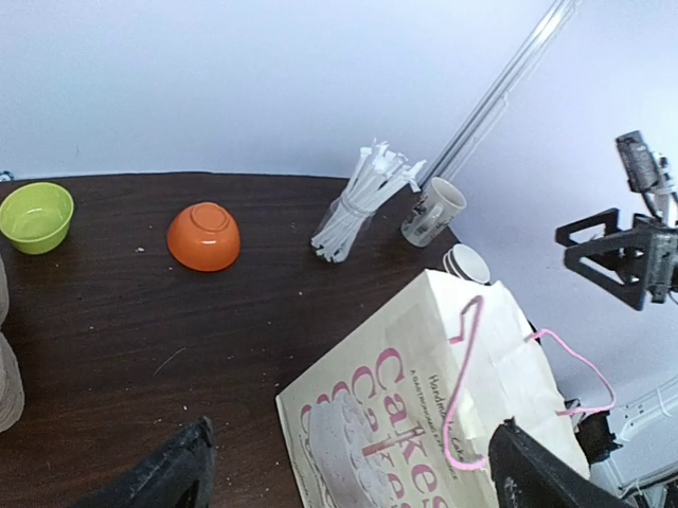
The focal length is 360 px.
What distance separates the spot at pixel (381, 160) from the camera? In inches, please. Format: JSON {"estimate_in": 18.2}
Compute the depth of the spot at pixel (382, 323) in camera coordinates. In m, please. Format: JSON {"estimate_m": 0.275}
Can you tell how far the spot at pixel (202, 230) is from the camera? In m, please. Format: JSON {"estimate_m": 0.468}
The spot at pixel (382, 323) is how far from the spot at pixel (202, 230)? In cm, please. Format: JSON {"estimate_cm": 31.6}
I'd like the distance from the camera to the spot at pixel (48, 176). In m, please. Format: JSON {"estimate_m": 0.445}
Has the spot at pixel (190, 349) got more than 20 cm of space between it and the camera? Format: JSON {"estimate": true}
